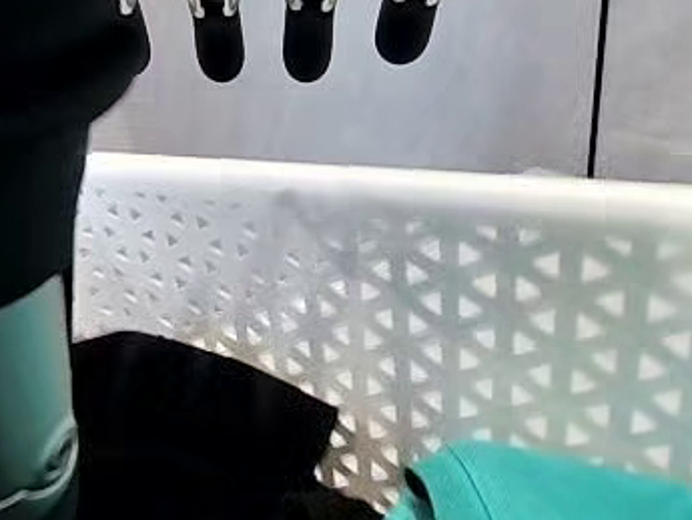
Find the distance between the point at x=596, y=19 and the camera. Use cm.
48.9 cm

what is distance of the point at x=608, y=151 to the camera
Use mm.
519 mm

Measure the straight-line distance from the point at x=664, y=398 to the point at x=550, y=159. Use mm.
459 mm

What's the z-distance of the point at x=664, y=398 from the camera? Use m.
0.122 m

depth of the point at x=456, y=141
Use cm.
61.2 cm

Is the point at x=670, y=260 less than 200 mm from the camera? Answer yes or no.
yes

